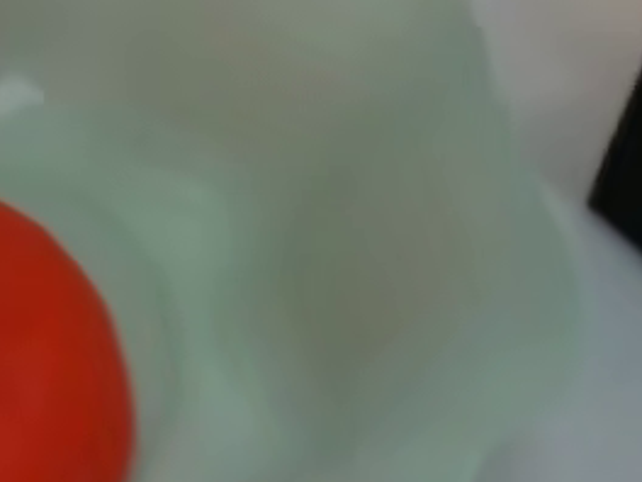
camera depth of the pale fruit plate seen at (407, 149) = 0.263 meters
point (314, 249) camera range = 0.280 meters
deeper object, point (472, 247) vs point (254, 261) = Point (254, 261)
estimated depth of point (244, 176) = 0.296 meters
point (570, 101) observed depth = 0.323 meters
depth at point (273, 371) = 0.282 meters
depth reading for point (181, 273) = 0.294 meters
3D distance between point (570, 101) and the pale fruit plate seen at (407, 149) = 0.071 meters
